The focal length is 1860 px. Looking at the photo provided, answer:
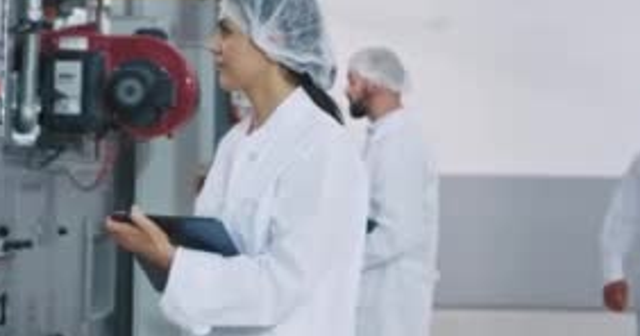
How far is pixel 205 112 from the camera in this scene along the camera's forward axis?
6631 millimetres

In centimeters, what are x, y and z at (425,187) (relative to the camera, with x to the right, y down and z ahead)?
(31, 6, 556)

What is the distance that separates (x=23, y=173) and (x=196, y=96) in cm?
89

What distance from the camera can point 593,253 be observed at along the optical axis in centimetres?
1672

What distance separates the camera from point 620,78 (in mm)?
16581

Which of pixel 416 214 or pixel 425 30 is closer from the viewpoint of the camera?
pixel 416 214

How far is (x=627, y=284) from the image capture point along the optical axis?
6.46 m

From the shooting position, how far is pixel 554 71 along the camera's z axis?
1663cm

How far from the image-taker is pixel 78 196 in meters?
5.89

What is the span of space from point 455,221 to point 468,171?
47 cm

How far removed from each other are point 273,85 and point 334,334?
45cm

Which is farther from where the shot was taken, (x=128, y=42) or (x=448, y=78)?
(x=448, y=78)

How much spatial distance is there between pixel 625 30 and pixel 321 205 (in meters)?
13.9

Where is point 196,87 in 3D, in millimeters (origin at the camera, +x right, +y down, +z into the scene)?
(-392, -256, 5898)

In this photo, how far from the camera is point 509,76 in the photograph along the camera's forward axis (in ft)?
54.6

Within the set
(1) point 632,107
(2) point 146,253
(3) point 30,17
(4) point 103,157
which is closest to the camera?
(2) point 146,253

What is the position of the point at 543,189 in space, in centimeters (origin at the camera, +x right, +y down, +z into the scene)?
(198, 19, 1670)

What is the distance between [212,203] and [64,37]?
2.43m

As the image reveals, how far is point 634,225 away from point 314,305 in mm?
3577

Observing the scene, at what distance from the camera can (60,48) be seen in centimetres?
543

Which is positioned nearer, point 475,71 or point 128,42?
point 128,42

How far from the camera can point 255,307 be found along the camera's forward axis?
2.96 m

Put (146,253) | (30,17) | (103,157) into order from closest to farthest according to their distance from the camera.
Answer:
(146,253)
(30,17)
(103,157)
